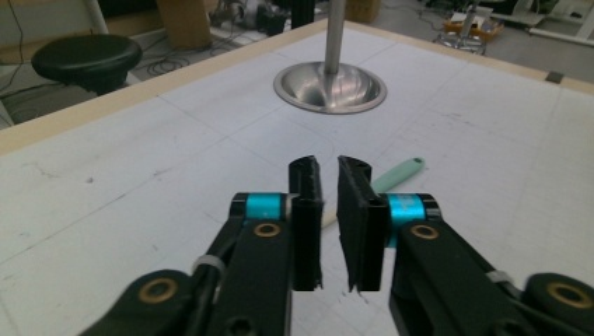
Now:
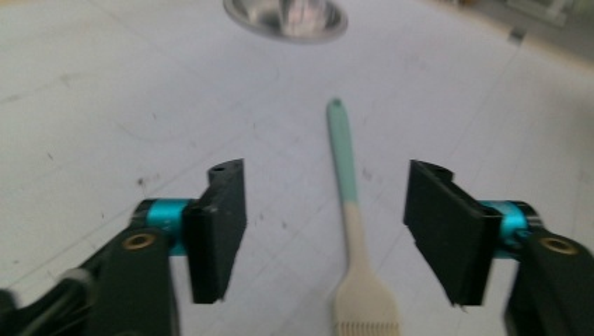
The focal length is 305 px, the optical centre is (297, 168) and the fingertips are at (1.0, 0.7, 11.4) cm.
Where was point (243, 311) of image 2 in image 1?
out of view
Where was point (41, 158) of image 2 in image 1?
[148, 251]
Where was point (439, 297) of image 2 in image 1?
out of view
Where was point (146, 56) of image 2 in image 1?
[218, 145]
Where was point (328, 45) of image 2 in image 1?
[371, 112]
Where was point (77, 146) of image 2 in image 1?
[175, 236]
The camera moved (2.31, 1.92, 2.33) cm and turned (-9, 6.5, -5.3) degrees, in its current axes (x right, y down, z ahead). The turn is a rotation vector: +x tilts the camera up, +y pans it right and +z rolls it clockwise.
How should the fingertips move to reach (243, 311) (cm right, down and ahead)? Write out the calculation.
Same point in image 1: out of view, so can't triangulate
Estimated depth ≈ 14.6 cm
Right of the camera = (x − centre x) × depth / focal length = (243 − 297) × 14.6 / 305 = -2.6 cm
Down from the camera = (y − centre y) × depth / focal length = (311 − 168) × 14.6 / 305 = 6.8 cm
From the fingertips = (right, down, depth) − fingertips = (-2.6, 6.8, 14.6) − (1.0, 0.7, 11.4) = (-3.6, 6.1, 3.2) cm
Would closing now pinch that exact spot? no
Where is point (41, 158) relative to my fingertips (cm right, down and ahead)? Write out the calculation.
Same point in image 1: (148, 251)
Lens distortion: small
Without the rotation = (148, 251) rotated by (9, -6.5, 5.3) degrees = (102, 189)
Shift in x = 102 − 41 = 61 px
Pixels from centre = 102 − 297 = -195 px
Depth = (focal length × move right − pixels from centre × move ahead) / shift = (305 × 2.31 − (-195) × 2.33) / 61 = (704.55 − (-454.35)) / 61 = 1158.9 / 61 = 19.0 cm
Right of the camera ≈ -16.1 cm
Down from the camera ≈ -0.6 cm
From the fingertips = (right, down, depth) − fingertips = (-16.1, -0.6, 19.0) − (1.0, 0.7, 11.4) = (-17.1, -1.3, 7.6) cm
Would closing now pinch that exact spot? no
